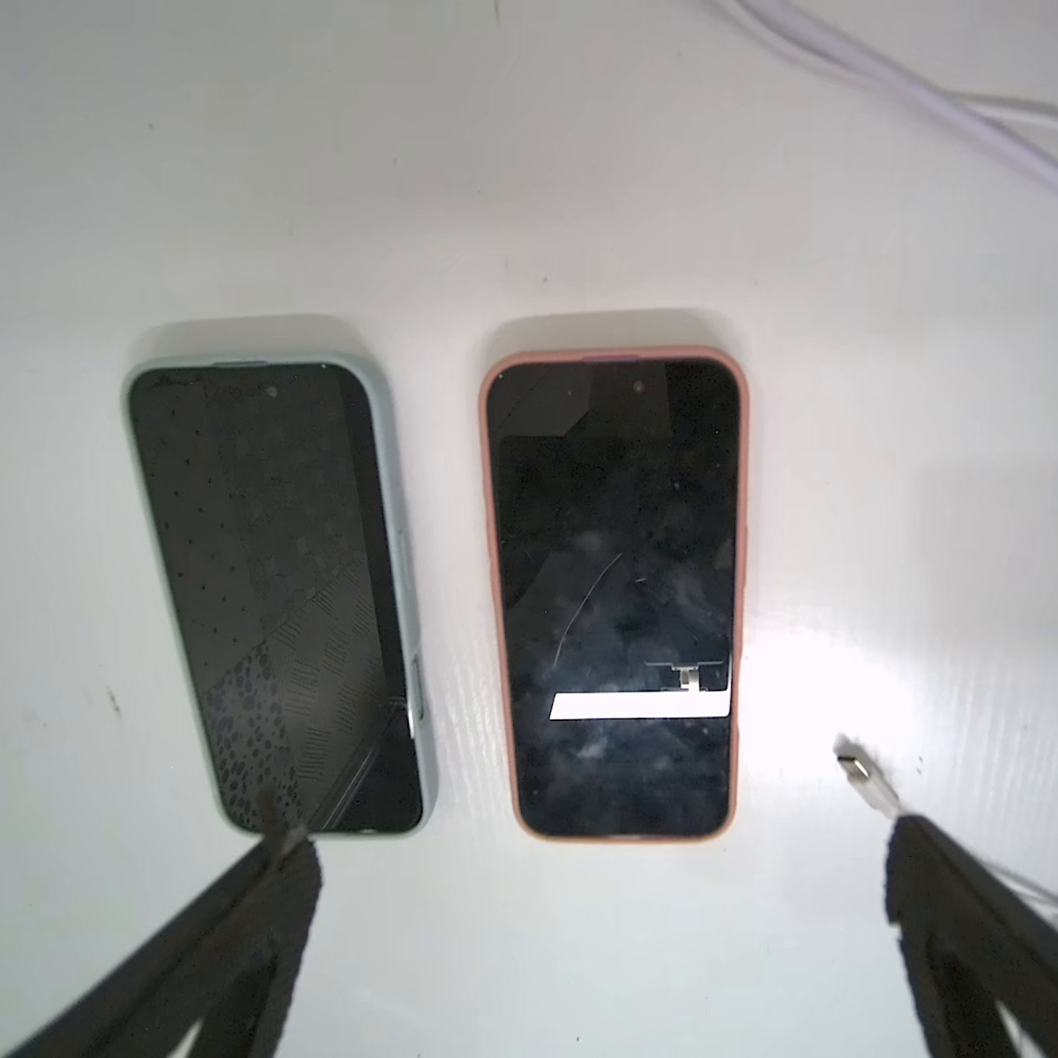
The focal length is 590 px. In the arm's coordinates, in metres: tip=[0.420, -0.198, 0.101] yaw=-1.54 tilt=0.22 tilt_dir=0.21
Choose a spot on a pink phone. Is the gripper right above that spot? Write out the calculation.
Pink phone: pixel (614, 596)
Going straight down, the gripper lands at: (618, 630)
Offset right in the image ≈ -0.001 m
Offset up in the image ≈ 0.010 m
Image right, in the arm's axes = (cos(yaw), sin(yaw)) = (cos(-1.54), sin(-1.54)) = (0.031, -1.000)
Image up, in the arm's axes = (-sin(yaw), cos(yaw)) = (1.000, 0.031)
Move = offset right × image right + offset up × image up = -0.001 × (0.031, -1.000) + 0.010 × (1.000, 0.031) = (0.010, 0.001) m
Goal = tip + move = (0.420, -0.198) + (0.010, 0.001) = (0.430, -0.197) m
Length of the move = √(0.010² + 0.001²) = 0.010 m
Lined up (within 0.02 m)? 0.010 < 0.02, so yes
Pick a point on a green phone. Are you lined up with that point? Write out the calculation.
Green phone: pixel (275, 596)
Going straight down, the gripper lands at: (618, 630)
Offset right in the image ≈ -0.104 m
Offset up in the image ≈ 0.007 m
Image right, in the arm's axes = (cos(yaw), sin(yaw)) = (cos(-1.54), sin(-1.54)) = (0.031, -1.000)
Image up, in the arm's axes = (-sin(yaw), cos(yaw)) = (1.000, 0.031)
Move = offset right × image right + offset up × image up = -0.104 × (0.031, -1.000) + 0.007 × (1.000, 0.031) = (0.004, 0.104) m
Goal = tip + move = (0.420, -0.198) + (0.004, 0.104) = (0.424, -0.094) m
Length of the move = √(0.004² + 0.104²) = 0.104 m
Lined up (within 0.02 m)? 0.104 ≥ 0.02, so no
